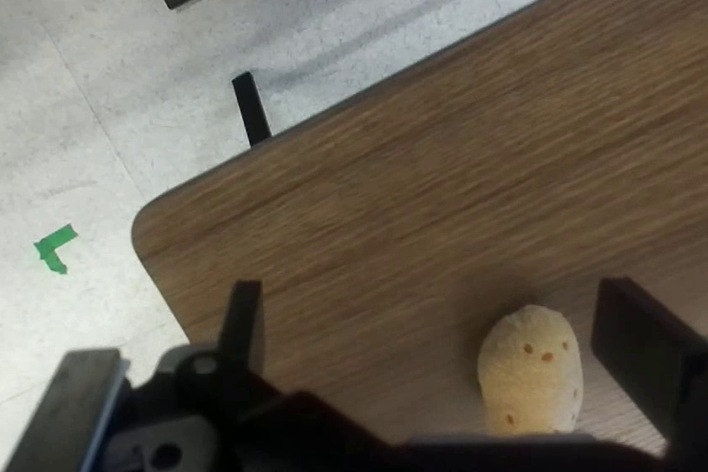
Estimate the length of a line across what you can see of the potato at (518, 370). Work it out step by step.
Physical size ≈ 4.1 cm
Endpoints: (476, 374), (582, 366)
Size in the image = √((582 - 476)² + (374 - 366)²) = 106 px
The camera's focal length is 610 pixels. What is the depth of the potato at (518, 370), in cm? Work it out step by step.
Depth = focal length · physical size / size in the image = 610 · 4.1 / 106 = 23.6 cm
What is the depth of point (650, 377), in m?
0.13
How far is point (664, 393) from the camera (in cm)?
12.2
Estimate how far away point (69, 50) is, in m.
0.94
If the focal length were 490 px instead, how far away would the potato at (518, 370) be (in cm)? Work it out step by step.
Depth = focal length · physical size / size in the image = 490 · 4.1 / 106 = 19.0 cm
